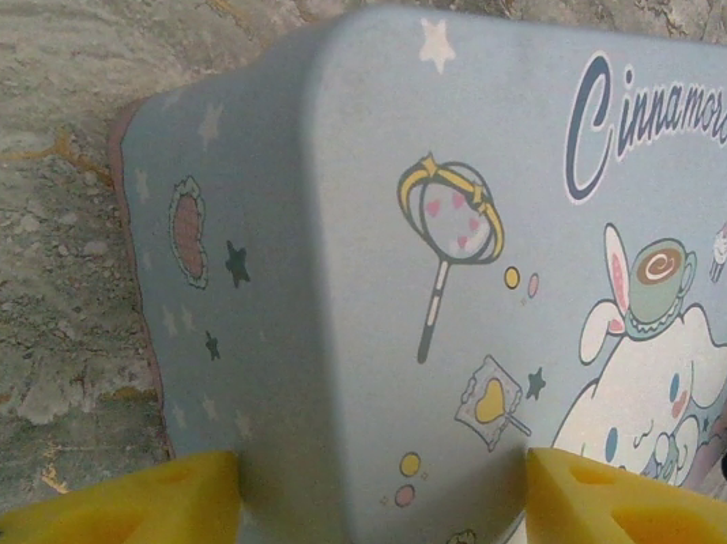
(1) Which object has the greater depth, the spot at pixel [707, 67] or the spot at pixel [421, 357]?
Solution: the spot at pixel [707, 67]
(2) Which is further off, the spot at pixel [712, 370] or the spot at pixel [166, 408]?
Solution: the spot at pixel [712, 370]
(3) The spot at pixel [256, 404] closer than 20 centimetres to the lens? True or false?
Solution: true
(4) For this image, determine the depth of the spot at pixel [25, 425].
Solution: ~10.6 centimetres
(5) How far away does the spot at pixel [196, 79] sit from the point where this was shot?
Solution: ~12.0 centimetres
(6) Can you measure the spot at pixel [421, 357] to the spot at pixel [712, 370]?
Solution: ~12.2 centimetres
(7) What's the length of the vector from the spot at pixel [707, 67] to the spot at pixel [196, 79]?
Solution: ~11.2 centimetres
